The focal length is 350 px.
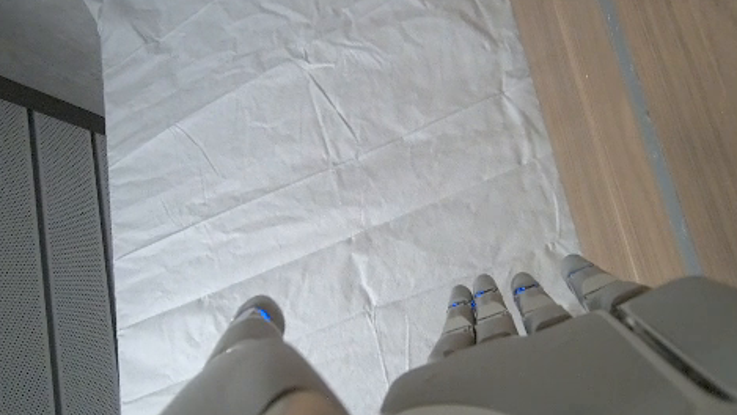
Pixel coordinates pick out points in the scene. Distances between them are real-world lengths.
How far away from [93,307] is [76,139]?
0.60 m

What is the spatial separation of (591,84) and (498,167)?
8.20 inches

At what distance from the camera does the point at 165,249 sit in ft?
2.27

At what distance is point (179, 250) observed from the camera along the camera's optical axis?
2.231 feet

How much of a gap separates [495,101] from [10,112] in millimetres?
1607

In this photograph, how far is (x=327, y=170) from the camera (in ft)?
2.00

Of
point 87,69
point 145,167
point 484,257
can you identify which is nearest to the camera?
point 484,257

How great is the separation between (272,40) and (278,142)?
180 mm

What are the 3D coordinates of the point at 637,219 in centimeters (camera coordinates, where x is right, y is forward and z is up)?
(22.5, 26.8, -0.9)

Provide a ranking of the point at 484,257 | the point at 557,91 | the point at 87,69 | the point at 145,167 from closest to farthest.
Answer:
the point at 557,91
the point at 484,257
the point at 145,167
the point at 87,69

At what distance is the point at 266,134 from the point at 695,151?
0.61 metres

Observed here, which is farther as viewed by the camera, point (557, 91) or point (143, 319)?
point (143, 319)

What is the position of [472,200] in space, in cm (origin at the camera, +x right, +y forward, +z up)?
(15.8, 51.4, 0.8)

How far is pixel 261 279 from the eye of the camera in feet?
1.99

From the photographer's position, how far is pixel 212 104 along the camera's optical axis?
72.3 cm

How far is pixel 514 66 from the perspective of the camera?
0.54m

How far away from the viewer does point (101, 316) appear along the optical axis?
1.32 metres

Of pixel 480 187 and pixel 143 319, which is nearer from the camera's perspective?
pixel 480 187

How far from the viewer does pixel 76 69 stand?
138.4 cm

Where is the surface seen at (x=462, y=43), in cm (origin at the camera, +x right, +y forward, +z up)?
(15.2, 56.8, 23.5)

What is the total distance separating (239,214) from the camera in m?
0.65

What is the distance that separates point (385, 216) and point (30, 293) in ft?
4.16

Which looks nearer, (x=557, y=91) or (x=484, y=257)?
(x=557, y=91)
